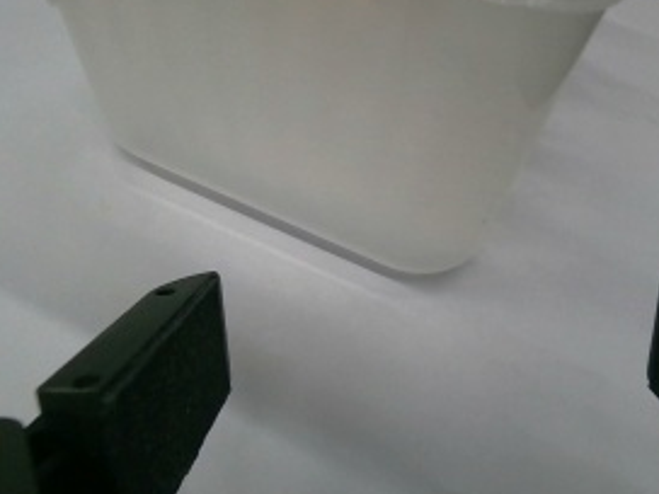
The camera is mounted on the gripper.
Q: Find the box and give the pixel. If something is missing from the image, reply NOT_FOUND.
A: (342,102)
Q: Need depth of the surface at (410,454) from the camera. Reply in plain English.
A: That's 13.1 centimeters.
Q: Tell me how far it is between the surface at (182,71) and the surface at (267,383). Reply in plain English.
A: That's roughly 8.4 centimeters.
